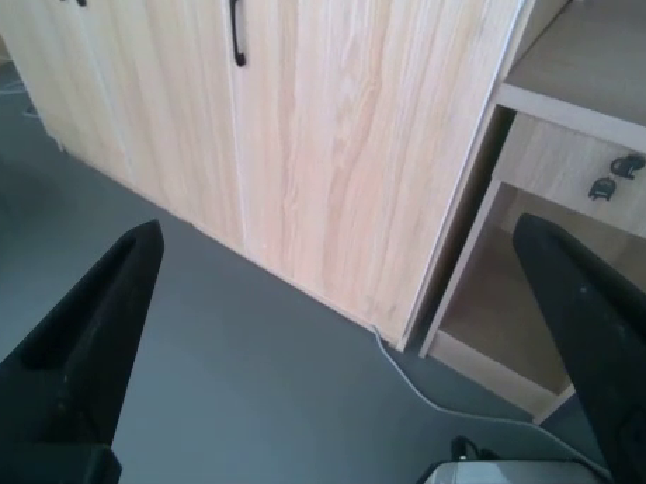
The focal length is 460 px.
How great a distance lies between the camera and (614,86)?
56.9 cm

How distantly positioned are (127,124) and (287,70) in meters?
0.500

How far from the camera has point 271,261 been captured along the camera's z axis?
41.16 inches

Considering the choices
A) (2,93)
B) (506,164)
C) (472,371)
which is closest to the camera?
(506,164)

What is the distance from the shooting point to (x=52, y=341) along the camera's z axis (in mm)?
85

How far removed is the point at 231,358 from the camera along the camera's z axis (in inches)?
38.74

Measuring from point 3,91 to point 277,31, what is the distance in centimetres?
127.8

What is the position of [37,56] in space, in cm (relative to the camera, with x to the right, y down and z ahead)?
(-66.9, -43.4, 103.7)

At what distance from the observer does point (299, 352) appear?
1006 mm

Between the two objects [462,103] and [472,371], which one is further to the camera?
[472,371]

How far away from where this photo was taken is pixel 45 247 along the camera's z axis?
1097 mm

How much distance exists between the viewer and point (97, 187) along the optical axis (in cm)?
123.2

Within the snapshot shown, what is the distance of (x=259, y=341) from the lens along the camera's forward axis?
101.4cm

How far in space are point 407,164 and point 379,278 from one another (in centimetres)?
26.8

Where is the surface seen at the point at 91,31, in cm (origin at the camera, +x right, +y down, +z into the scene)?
(-45.4, -41.3, 87.8)

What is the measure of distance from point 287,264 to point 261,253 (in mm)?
69

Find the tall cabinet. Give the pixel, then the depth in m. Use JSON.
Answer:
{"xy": [334, 105], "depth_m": 0.694}

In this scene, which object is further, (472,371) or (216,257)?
(216,257)

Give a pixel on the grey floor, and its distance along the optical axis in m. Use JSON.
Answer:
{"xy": [264, 328], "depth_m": 1.035}
